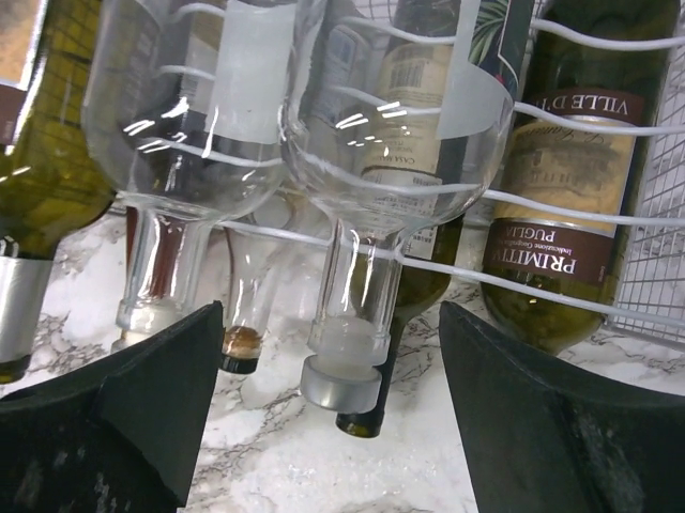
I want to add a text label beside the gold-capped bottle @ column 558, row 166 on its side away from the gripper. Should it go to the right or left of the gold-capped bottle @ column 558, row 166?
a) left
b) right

b

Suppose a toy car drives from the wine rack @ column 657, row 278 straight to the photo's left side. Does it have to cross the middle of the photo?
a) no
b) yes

b

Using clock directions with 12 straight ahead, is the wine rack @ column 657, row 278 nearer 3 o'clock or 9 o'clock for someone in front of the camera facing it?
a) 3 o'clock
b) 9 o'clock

b

